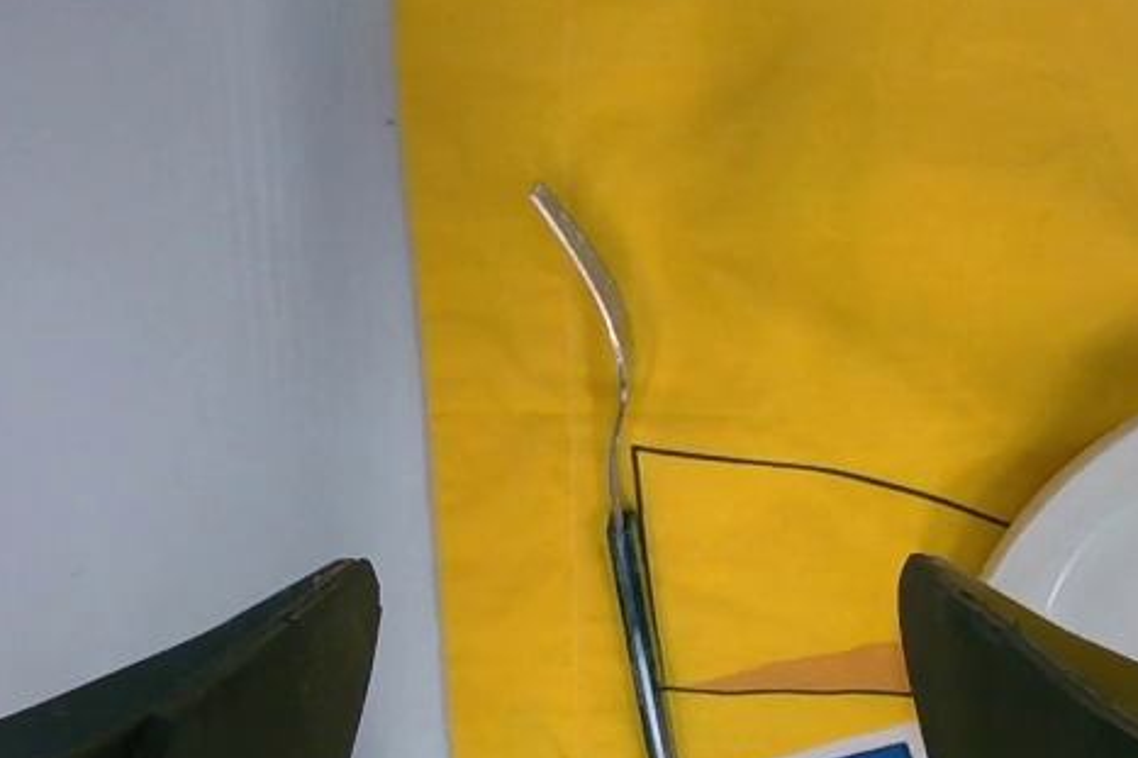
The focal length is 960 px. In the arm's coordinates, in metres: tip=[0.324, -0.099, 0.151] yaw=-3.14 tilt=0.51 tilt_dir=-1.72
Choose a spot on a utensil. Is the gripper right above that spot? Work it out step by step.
Utensil: at (625, 527)
Going straight down, the gripper lands at: (601, 360)
Offset right in the image ≈ 0.005 m
Offset up in the image ≈ -0.052 m
Image right, in the arm's axes = (cos(yaw), sin(yaw)) = (cos(-3.14), sin(-3.14)) = (-1.000, -0.002)
Image up, in the arm's axes = (-sin(yaw), cos(yaw)) = (0.002, -1.000)
Move = offset right × image right + offset up × image up = 0.005 × (-1.000, -0.002) + (-0.052) × (0.002, -1.000) = (-0.005, 0.052) m
New position = tip + move = (0.324, -0.099) + (-0.005, 0.052) = (0.319, -0.047) m
Length of the move = √((-0.005)² + 0.052²) = 0.052 m
Lined up (within 0.02 m)? 0.052 ≥ 0.02, so no
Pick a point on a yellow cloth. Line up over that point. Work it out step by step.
Yellow cloth: at (949, 164)
Going straight down, the gripper lands at: (601, 360)
Offset right in the image ≈ 0.095 m
Offset up in the image ≈ 0.053 m
Image right, in the arm's axes = (cos(yaw), sin(yaw)) = (cos(-3.14), sin(-3.14)) = (-1.000, -0.002)
Image up, in the arm's axes = (-sin(yaw), cos(yaw)) = (0.002, -1.000)
Move = offset right × image right + offset up × image up = 0.095 × (-1.000, -0.002) + 0.053 × (0.002, -1.000) = (-0.095, -0.053) m
New position = tip + move = (0.324, -0.099) + (-0.095, -0.053) = (0.229, -0.152) m
Length of the move = √((-0.095)² + (-0.053)²) = 0.109 m
Lined up before moving (within 0.02 m)? 0.109 ≥ 0.02, so no
